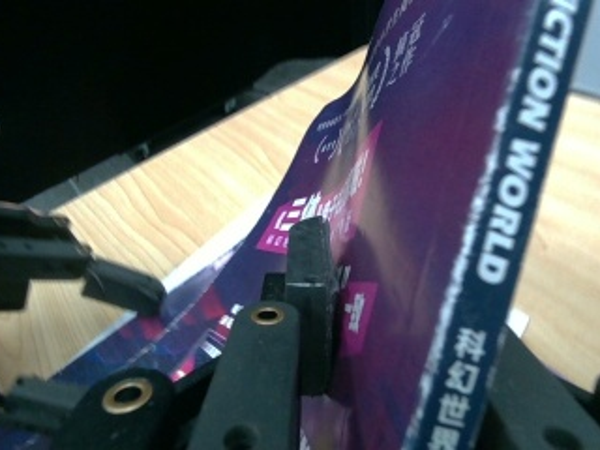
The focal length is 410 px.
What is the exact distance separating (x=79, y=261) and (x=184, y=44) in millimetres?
1289

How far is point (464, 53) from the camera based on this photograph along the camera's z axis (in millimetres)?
56

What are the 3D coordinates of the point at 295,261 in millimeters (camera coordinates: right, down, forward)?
(-1, 8, 90)

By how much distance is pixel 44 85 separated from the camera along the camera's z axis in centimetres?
109.8

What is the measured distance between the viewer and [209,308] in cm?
21.7

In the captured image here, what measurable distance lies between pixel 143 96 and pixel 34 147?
0.347m

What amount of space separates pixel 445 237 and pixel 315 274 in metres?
0.038

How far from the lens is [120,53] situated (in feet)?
3.906

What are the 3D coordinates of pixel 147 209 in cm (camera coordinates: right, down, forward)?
(-12.7, -1.3, 34.3)

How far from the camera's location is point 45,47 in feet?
3.468

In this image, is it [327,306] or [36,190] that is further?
[36,190]

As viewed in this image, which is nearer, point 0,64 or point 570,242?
point 570,242

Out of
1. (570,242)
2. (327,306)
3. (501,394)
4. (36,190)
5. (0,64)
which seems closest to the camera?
(501,394)

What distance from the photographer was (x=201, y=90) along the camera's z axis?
4.758 ft

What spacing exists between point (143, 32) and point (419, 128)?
135.4 centimetres

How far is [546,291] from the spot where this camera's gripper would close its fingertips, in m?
0.176

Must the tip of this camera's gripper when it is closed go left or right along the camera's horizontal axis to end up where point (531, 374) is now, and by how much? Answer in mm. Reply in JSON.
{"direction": "right", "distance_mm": 23}

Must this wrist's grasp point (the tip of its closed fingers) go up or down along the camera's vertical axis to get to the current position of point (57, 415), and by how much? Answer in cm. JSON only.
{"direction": "down", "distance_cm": 6.3}

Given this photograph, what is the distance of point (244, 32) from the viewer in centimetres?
144.5

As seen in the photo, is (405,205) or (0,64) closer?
(405,205)

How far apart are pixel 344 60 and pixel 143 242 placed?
32.2cm

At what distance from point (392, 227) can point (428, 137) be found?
15mm

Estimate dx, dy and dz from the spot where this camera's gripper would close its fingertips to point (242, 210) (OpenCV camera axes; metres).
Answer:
(-0.056, -0.018, 0.207)

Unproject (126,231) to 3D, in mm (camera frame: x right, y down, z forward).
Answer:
(-137, 5, 326)

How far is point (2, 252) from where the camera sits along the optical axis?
0.604ft

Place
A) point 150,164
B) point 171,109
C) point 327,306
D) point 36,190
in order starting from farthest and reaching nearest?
1. point 171,109
2. point 36,190
3. point 150,164
4. point 327,306

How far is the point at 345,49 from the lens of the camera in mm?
1551
